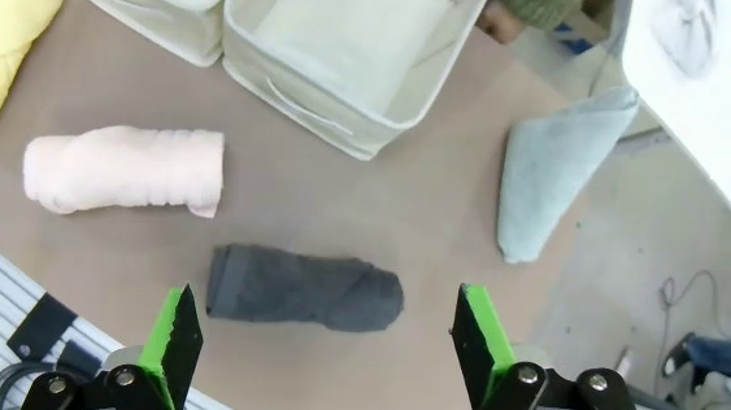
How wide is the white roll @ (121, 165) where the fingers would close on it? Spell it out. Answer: eight centimetres
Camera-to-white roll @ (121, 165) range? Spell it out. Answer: forty-four centimetres
